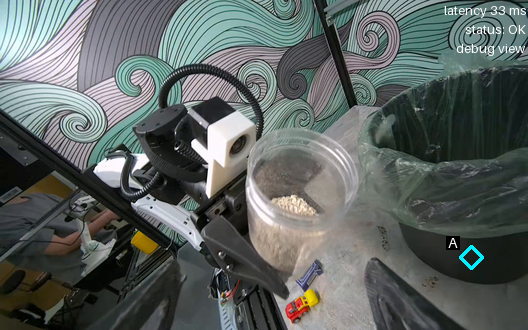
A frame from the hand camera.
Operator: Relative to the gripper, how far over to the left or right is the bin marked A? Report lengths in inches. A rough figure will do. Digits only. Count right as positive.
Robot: 11
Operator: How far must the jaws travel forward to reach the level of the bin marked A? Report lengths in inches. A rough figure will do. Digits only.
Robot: 5
